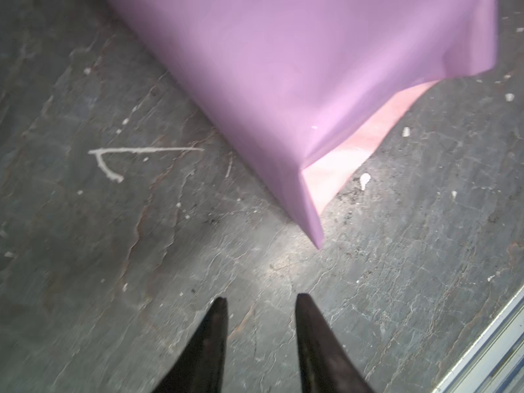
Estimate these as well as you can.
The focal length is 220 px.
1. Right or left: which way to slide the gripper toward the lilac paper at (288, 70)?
right
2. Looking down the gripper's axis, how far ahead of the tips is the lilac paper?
around 28 millimeters
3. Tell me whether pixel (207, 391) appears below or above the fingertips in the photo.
below
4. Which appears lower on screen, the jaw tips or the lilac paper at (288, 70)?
the jaw tips
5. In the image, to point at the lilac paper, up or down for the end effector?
up
